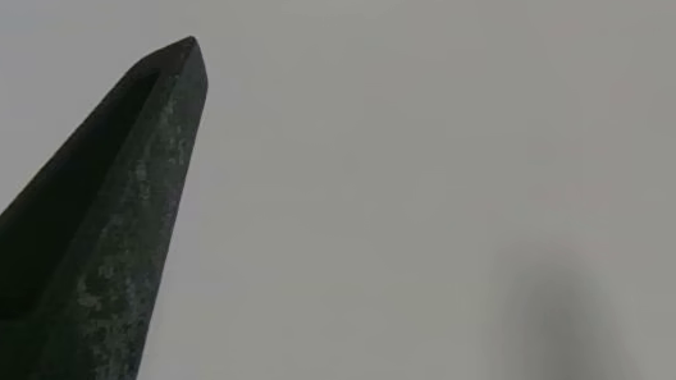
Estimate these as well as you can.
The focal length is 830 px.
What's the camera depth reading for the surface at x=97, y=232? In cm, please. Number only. 8.8
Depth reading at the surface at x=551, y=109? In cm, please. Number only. 22.7
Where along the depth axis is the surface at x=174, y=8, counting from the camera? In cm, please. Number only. 28.8
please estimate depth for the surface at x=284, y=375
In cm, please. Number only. 19.4
